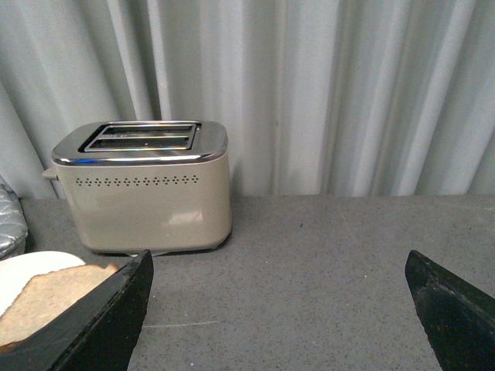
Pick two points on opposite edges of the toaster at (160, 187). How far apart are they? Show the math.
Physical size ≈ 23.8 cm
Endpoints: (63, 190), (228, 185)
Size in the image = √((228 - 63)² + (190 - 185)²) = 165 px
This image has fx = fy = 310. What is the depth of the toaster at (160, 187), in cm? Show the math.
Distance = focal length × physical size / size in the image = 310 × 23.8 / 165 = 44.7 cm
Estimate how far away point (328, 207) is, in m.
0.64
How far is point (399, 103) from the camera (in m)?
0.60
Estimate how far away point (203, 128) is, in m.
0.51
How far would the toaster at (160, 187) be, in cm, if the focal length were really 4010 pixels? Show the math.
Distance = focal length × physical size / size in the image = 4010 × 23.8 / 165 = 578.4 cm
